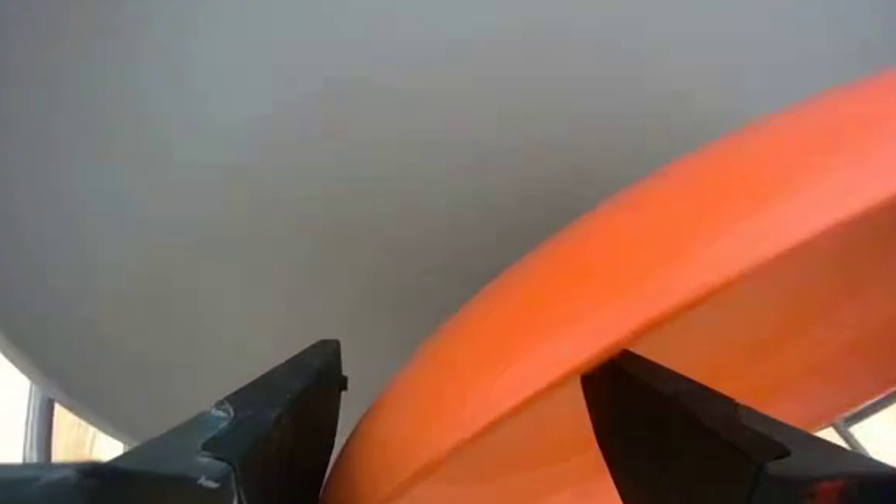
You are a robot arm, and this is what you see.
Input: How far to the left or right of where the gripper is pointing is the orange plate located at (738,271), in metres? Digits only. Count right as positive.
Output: 0.026
